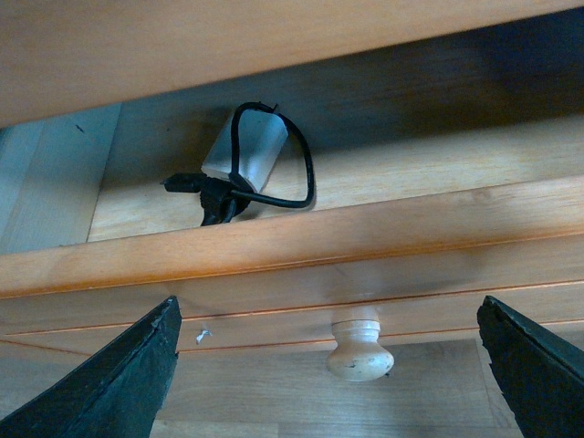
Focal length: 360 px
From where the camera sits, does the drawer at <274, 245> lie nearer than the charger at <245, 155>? Yes
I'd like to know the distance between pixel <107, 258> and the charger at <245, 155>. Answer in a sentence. It's about 12.7 centimetres.
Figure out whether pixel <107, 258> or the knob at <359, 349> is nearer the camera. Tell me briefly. pixel <107, 258>
